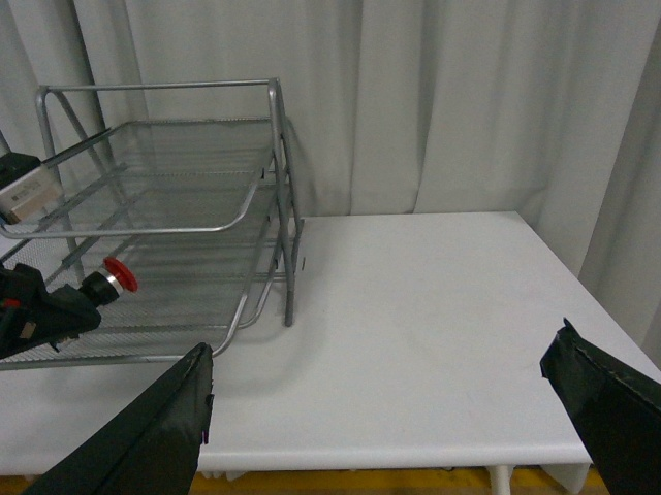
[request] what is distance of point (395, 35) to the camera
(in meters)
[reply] Roughly 0.579m
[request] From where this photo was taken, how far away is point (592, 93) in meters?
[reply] Roughly 0.585m
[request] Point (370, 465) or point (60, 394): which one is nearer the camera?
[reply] Point (370, 465)
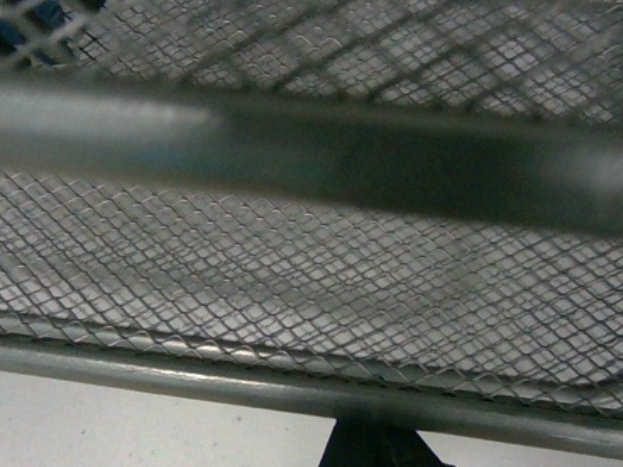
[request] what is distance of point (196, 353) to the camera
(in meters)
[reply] Roughly 0.092m
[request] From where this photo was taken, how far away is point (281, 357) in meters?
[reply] Roughly 0.087m
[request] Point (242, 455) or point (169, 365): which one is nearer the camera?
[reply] Point (169, 365)
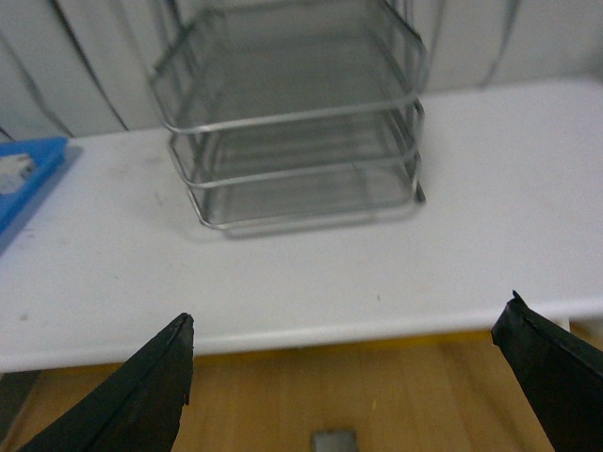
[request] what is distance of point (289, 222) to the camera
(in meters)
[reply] Roughly 0.477m
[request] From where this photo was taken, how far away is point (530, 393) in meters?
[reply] Roughly 0.088m
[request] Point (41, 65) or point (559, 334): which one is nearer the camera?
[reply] Point (559, 334)
